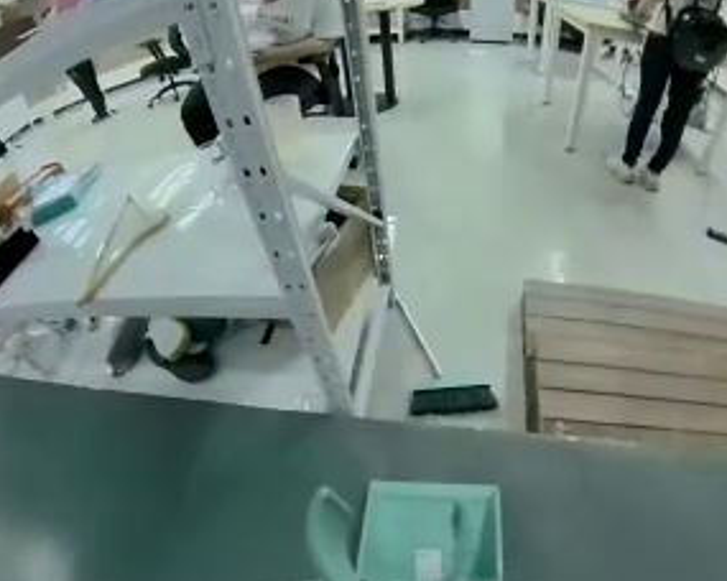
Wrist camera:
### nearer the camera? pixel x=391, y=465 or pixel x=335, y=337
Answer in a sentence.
The nearer one is pixel x=391, y=465.

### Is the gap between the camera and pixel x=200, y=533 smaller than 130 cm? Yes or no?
Yes.

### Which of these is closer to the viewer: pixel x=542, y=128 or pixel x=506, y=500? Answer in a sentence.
That would be pixel x=506, y=500.

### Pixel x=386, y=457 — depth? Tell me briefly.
Estimated at 67.8 cm.

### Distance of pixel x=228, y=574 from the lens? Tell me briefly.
Around 54.7 cm.

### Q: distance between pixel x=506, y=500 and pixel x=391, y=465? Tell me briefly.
~22.7 cm

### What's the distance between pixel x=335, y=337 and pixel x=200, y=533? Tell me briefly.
Approximately 64.3 cm.

